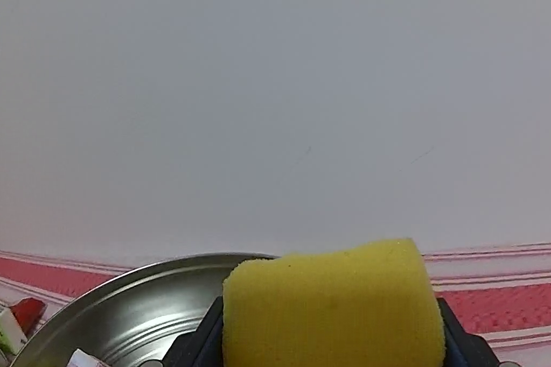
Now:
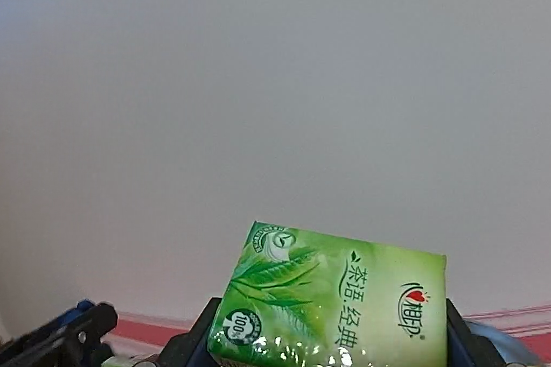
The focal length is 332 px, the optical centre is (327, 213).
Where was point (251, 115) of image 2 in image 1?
[113, 12]
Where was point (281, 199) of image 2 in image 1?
[139, 101]
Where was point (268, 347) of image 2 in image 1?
moved
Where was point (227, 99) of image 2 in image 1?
out of view
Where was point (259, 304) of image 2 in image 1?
moved
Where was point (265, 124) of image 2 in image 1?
[125, 19]
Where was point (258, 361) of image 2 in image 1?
moved
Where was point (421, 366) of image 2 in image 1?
moved
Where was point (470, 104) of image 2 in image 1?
out of view
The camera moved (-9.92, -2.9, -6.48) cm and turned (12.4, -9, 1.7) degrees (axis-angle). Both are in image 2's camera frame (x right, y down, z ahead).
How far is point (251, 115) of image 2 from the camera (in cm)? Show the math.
In image 1: (113, 12)
Lens distortion: too large to triangulate
Depth by eye ≈ 39.9 cm
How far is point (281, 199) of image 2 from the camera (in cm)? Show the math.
In image 1: (139, 101)
Lens distortion: too large to triangulate
Depth by eye ≈ 42.1 cm
